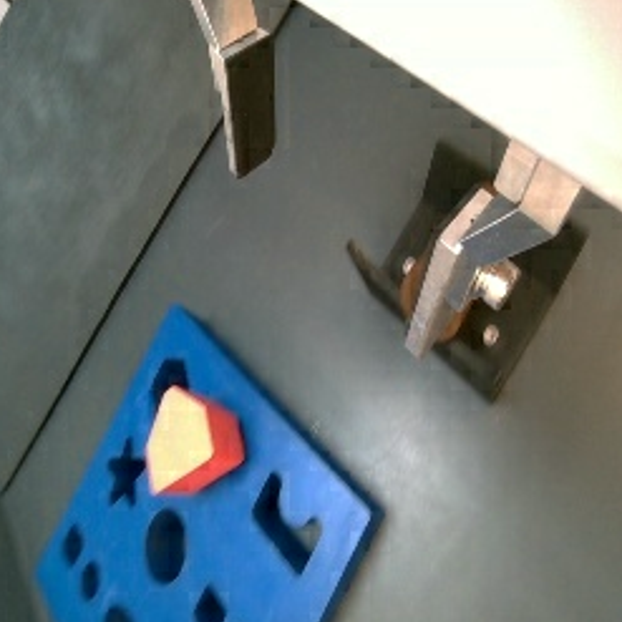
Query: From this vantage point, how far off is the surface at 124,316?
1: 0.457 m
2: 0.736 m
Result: 1
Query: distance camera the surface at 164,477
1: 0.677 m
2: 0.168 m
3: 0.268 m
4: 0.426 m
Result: 3
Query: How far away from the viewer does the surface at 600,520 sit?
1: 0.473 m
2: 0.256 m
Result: 2
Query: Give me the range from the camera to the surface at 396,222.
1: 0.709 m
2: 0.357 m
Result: 2
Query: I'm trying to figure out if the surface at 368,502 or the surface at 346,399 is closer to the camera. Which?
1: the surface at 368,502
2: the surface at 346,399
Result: 1
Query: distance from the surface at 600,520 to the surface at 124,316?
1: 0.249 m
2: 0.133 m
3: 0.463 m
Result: 3
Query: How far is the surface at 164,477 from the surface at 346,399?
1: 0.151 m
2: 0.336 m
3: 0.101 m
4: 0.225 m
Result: 1
